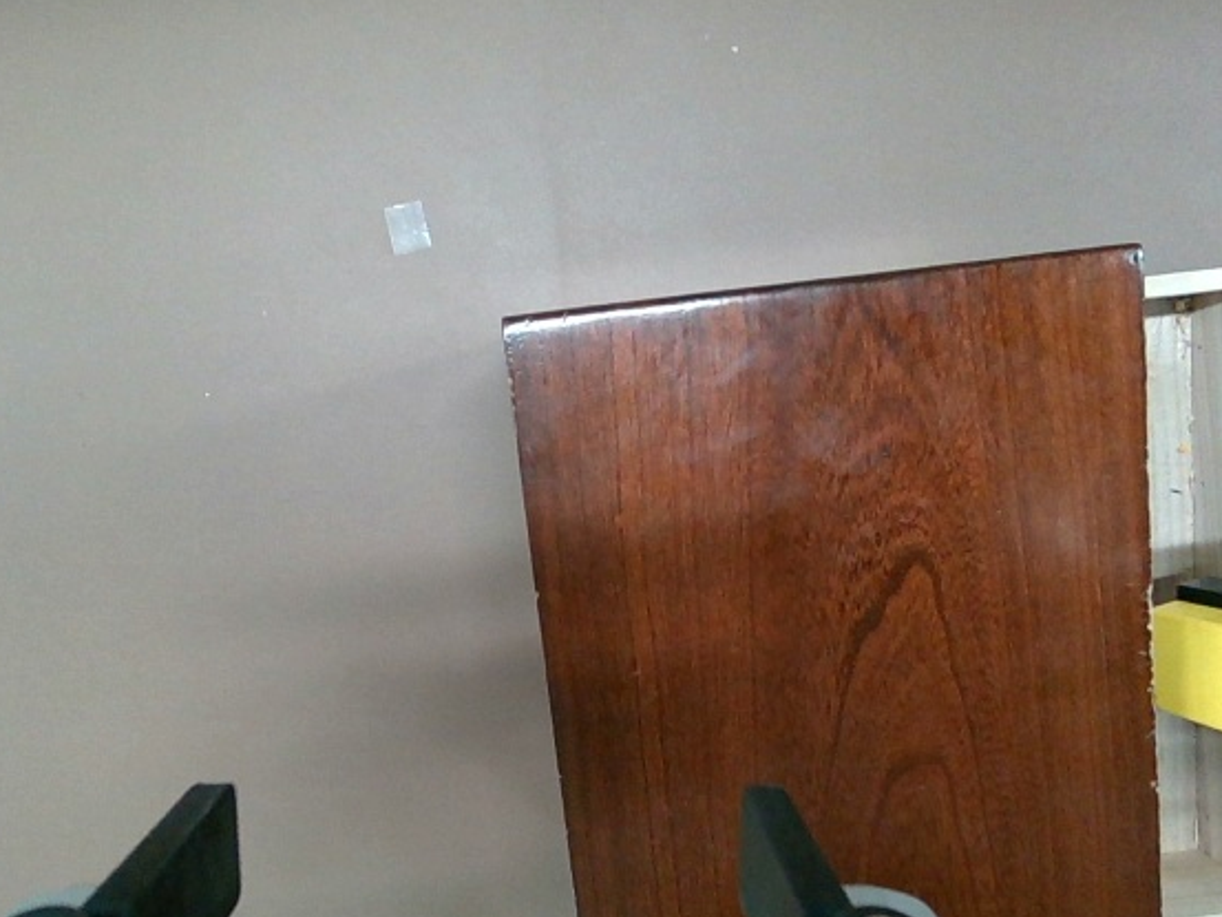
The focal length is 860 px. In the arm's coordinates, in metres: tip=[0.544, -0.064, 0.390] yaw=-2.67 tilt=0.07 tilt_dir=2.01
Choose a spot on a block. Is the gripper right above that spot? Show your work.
Block: pixel (1198, 666)
Going straight down, the gripper lands at: (529, 485)
Error right in the image ≈ 0.318 m
Error up in the image ≈ -0.066 m
Image right, in the arm's axes = (cos(yaw), sin(yaw)) = (cos(-2.67), sin(-2.67)) = (-0.891, -0.454)
Image up, in the arm's axes = (-sin(yaw), cos(yaw)) = (0.454, -0.891)
Move = error right * image right + error up * image up = 0.318 * (-0.891, -0.454) + (-0.066) * (0.454, -0.891) = (-0.313, -0.086) m
New position = tip + move = (0.544, -0.064) + (-0.313, -0.086) = (0.231, -0.150) m
Distance to move = sqrt((-0.313)^2 + (-0.086)^2) = 0.325 m
Lined up (within 0.02 m)? 0.325 >= 0.02, so no
